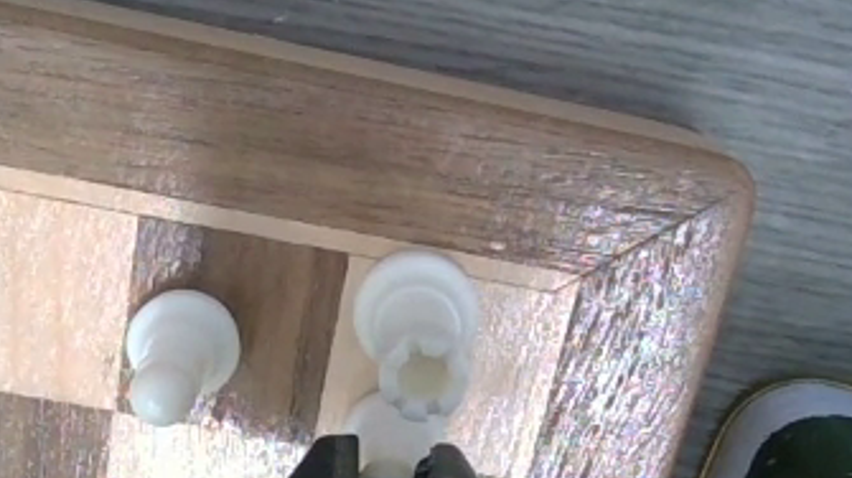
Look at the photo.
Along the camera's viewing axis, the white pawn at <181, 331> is 15 cm out.
